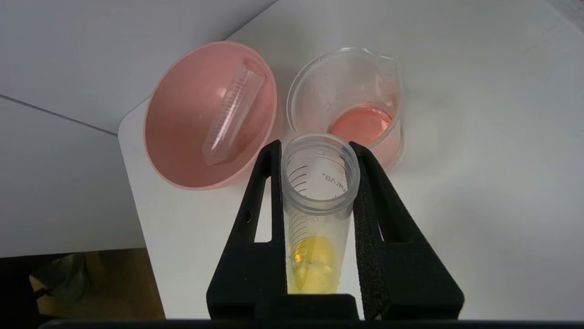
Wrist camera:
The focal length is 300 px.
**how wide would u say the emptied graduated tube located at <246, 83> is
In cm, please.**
approximately 2.7 centimeters

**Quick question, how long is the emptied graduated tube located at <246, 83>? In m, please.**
approximately 0.113 meters

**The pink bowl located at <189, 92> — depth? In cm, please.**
approximately 33.2 centimeters

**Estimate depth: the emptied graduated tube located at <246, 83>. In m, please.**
approximately 0.311 meters

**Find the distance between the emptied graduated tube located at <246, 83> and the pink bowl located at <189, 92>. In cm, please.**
approximately 7.1 centimeters

